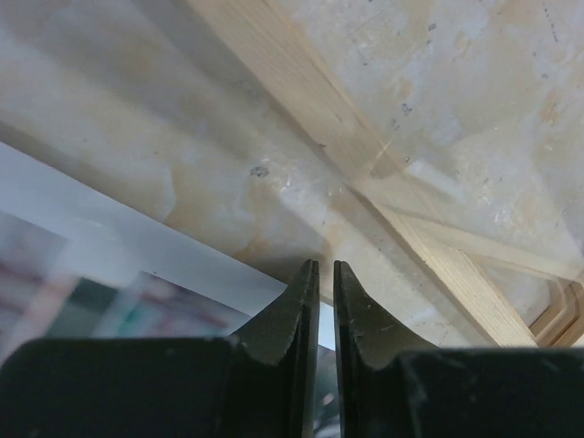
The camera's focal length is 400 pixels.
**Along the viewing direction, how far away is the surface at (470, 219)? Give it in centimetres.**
Roughly 17.1 cm.

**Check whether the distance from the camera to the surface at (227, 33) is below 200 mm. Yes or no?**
Yes.

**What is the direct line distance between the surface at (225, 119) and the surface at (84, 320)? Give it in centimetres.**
Roughly 7.8 cm.

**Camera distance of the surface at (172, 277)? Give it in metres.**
Roughly 0.134 m.

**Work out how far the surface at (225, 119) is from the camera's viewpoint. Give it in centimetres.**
Roughly 12.4 cm.

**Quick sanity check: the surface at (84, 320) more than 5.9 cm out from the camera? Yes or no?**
Yes.

